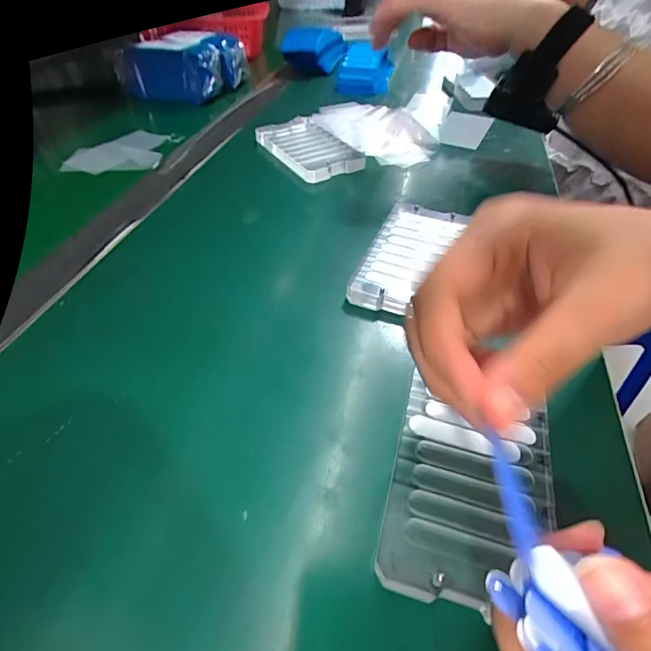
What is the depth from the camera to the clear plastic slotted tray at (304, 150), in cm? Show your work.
Opposite edges: (255, 130), (364, 167)
Physical size across the view ≈ 12.5 cm
Size in pixels = √((364 - 255)² + (167 - 130)²) = 115 px
Focal length ≈ 400 px
Depth = focal length · physical size / size in pixels = 400 · 12.5 / 115 = 43.5 cm
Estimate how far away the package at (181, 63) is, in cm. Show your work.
Opposite edges: (116, 68), (248, 68)
Physical size across the view ≈ 18.7 cm
Size in pixels = 248 - 116 = 132 px
Depth = focal length · physical size / size in pixels = 400 · 18.7 / 132 = 56.7 cm
